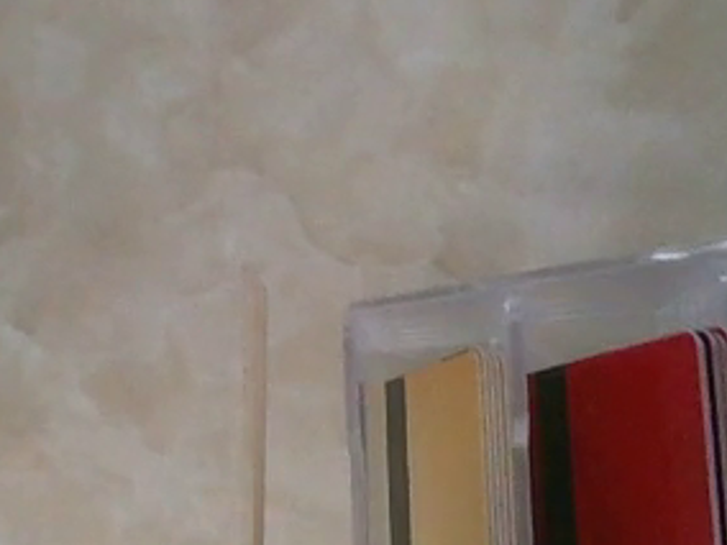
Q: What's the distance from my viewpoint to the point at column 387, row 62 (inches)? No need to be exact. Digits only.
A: 10
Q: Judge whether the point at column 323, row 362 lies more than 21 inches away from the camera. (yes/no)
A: No
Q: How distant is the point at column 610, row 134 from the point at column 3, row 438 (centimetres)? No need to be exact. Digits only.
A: 18
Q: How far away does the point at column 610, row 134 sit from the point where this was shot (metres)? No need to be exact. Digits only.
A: 0.22
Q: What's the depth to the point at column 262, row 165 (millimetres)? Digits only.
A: 253
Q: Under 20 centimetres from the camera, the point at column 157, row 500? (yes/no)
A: No
